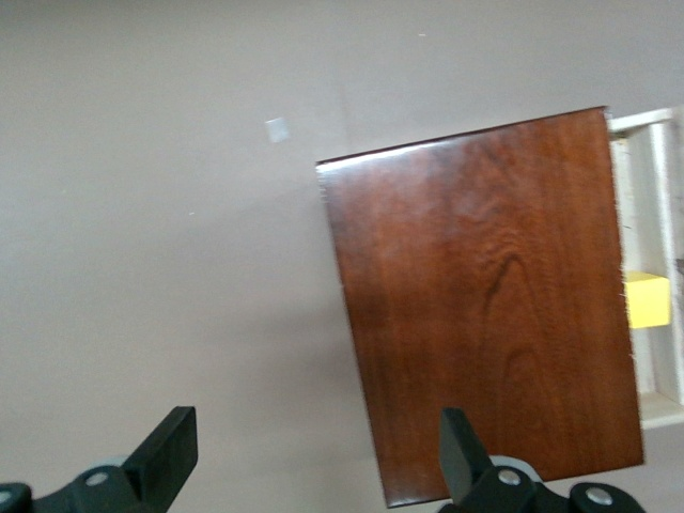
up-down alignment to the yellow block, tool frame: up by 0.9 cm
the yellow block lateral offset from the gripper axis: right by 32.0 cm
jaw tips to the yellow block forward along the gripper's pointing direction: 26.0 cm
